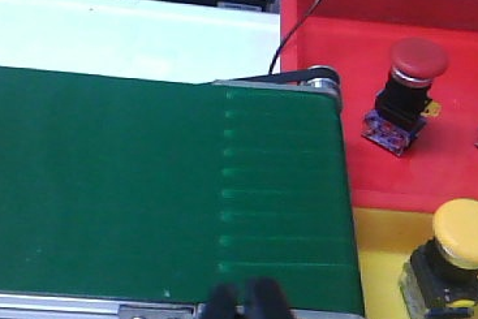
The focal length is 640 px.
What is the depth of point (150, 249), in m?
0.301
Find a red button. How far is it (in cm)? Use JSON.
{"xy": [420, 57], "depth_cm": 40.5}
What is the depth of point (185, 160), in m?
0.342
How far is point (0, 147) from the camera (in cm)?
33.5
